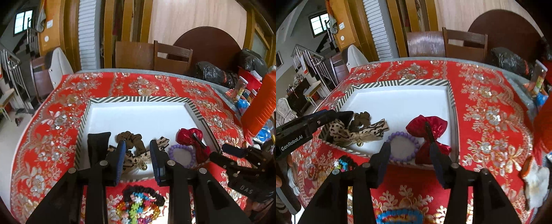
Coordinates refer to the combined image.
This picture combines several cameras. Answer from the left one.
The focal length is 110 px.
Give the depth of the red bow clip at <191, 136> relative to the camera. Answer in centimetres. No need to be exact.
25 cm
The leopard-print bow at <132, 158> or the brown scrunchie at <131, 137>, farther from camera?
the brown scrunchie
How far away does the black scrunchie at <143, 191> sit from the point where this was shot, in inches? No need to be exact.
6 in
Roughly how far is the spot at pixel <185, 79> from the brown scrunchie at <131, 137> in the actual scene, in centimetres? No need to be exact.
49 cm
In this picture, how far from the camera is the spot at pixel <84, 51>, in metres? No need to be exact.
0.84 m
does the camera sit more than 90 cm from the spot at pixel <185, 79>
nope
